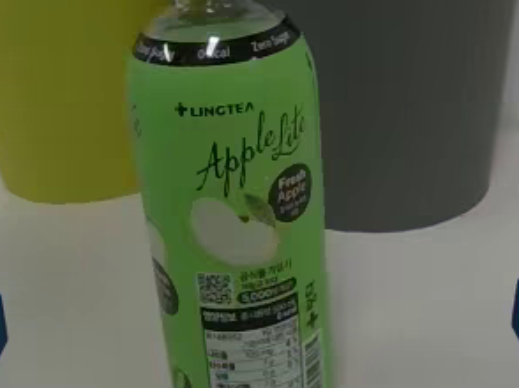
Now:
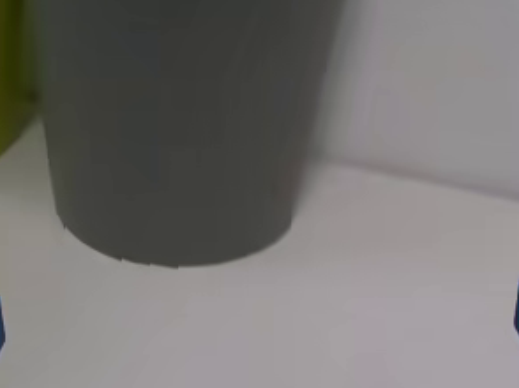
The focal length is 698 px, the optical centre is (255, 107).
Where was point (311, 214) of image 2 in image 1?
[506, 172]
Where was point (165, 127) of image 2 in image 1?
[375, 94]
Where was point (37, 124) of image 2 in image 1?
hidden
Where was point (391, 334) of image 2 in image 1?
out of view
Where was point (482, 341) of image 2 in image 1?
out of view
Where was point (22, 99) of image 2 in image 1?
hidden
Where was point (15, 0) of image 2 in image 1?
hidden
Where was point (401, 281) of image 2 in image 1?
out of view
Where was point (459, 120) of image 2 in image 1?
out of view
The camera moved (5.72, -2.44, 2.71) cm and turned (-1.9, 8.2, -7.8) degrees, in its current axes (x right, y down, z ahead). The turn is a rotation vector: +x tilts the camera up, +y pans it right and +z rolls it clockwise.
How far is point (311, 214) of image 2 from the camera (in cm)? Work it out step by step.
In image 1: (506, 172)
Lens distortion: small
Without the rotation = (506, 172) rotated by (1.9, -8.2, 7.8) degrees = (389, 172)
Disparity in x = 389 - 311 = 78 px
Pixels from centre = 389 - 255 = 134 px
Depth = (focal length · move right - pixels from centre · move ahead) / disparity = (698 · 5.72 - 134 · 2.71) / 78 = (3992.56 - 363.14) / 78 = 3629.42 / 78 = 46.5 cm
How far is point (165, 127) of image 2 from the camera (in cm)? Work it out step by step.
In image 1: (375, 94)
Lens distortion: small
Without the rotation = (375, 94) rotated by (1.9, -8.2, 7.8) degrees = (277, 81)
Disparity in x = 277 - 165 = 112 px
Pixels from centre = 277 - 255 = 22 px
Depth = (focal length · move right - pixels from centre · move ahead) / disparity = (698 · 5.72 - 22 · 2.71) / 112 = (3992.56 - 59.62) / 112 = 3932.94 / 112 = 35.1 cm
